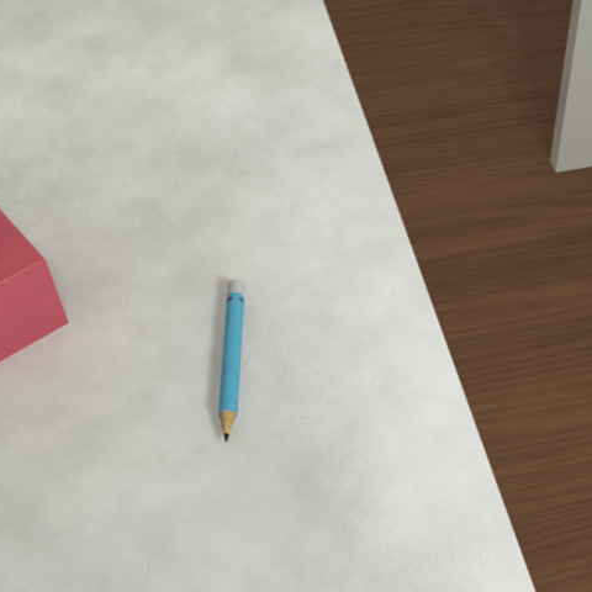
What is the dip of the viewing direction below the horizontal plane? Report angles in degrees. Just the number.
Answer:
47
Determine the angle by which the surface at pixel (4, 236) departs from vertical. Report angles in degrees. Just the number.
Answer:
90
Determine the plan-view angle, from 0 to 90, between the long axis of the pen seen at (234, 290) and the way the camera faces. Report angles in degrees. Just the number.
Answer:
5
